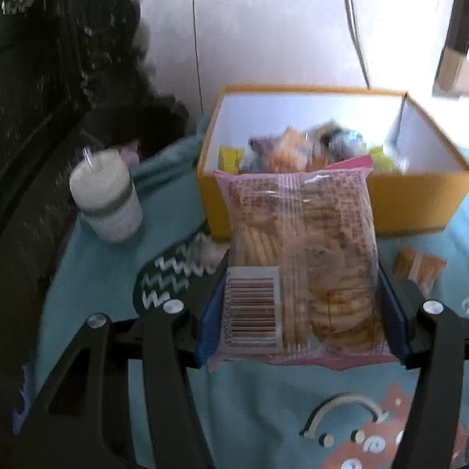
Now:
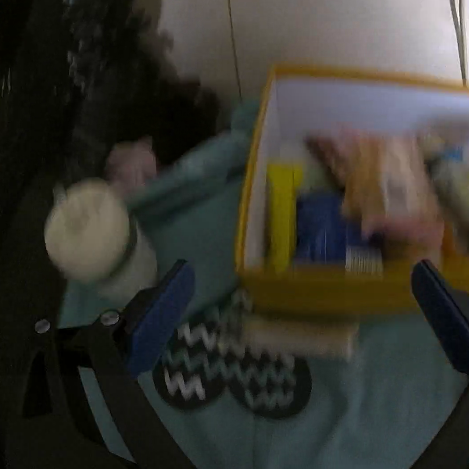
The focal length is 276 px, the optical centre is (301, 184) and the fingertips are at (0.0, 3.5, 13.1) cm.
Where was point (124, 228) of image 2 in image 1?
[127, 179]
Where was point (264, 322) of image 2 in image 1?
[216, 244]
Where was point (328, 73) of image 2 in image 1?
[262, 89]
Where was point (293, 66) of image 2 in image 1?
[237, 86]
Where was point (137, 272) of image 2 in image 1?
[129, 214]
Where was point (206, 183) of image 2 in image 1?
[180, 166]
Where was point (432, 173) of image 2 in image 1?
[329, 144]
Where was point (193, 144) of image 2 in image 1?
[170, 142]
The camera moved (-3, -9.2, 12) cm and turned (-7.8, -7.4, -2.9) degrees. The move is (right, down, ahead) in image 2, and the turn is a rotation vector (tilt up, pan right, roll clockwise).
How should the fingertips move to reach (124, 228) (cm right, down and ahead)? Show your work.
Same point in image 1: (127, 179)
Lens distortion: too large to triangulate
Depth by eye ~ 18.9 cm
Right of the camera ~ -14.4 cm
Down from the camera ~ 3.6 cm
From the fingertips = (right, down, depth) - fingertips = (-14.4, 3.6, 18.9) - (0.0, 3.5, 13.1) = (-14.4, 0.1, 5.8) cm
Is that point where the fingertips would close? no
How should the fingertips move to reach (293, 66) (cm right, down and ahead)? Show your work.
Same point in image 1: (237, 86)
Lens distortion: too large to triangulate
Depth by eye ~ 28.2 cm
Right of the camera ~ -0.9 cm
Down from the camera ~ -12.9 cm
From the fingertips = (right, down, depth) - fingertips = (-0.9, -12.9, 28.2) - (0.0, 3.5, 13.1) = (-0.9, -16.4, 15.1) cm
Is that point where the fingertips would close? no
